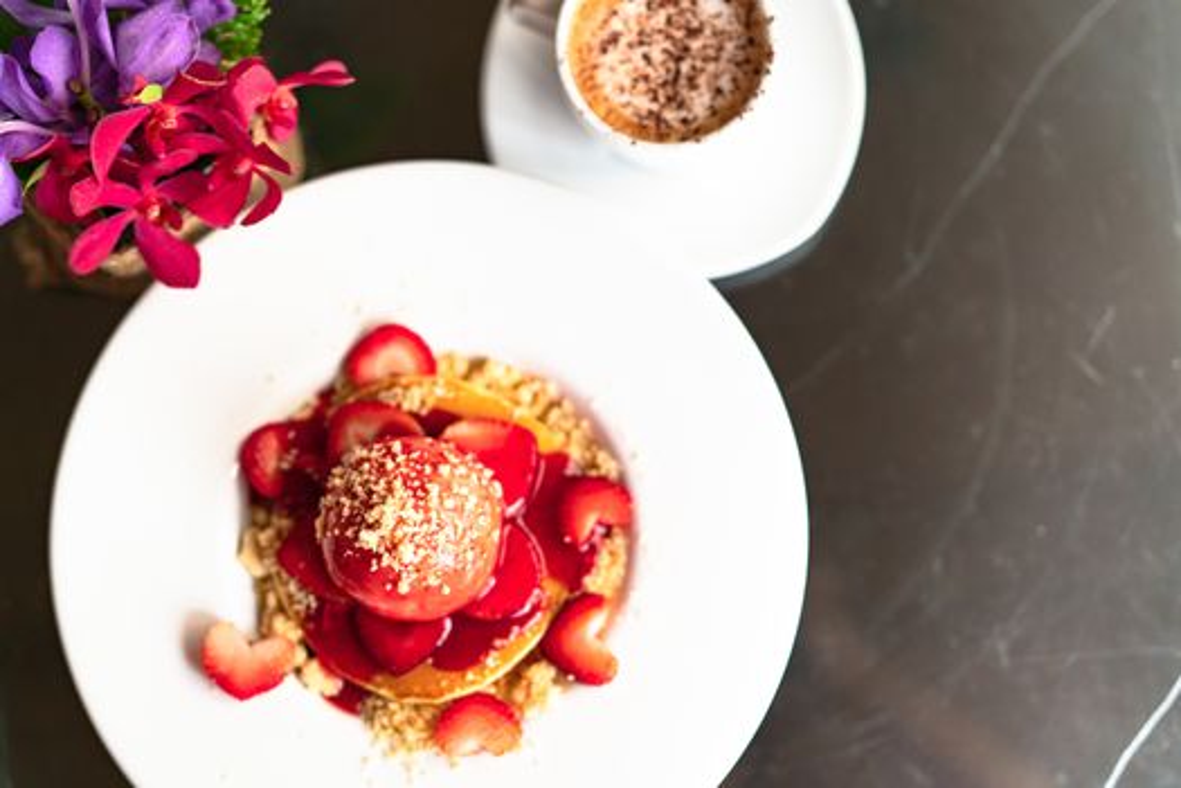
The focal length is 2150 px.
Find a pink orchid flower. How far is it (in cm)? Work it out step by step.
Pixel: (142, 219)
Endpoints: (77, 237), (203, 190)
Span in the image = √((203 − 77)² + (237 − 190)²) = 134 px
Real span ≈ 4.2 cm
Distance from the camera = focal length × real span ÷ span in the image = 2150 × 4.2 ÷ 134 = 67.4 cm
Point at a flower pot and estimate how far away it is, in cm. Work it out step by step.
Pixel: (124, 260)
Endpoints: (25, 273), (302, 176)
Span in the image = √((302 − 25)² + (273 − 176)²) = 293 px
Real span ≈ 10.9 cm
Distance from the camera = focal length × real span ÷ span in the image = 2150 × 10.9 ÷ 293 = 80.0 cm
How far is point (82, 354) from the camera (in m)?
0.803
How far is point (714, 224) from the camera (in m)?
0.762
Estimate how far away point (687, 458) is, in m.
0.738
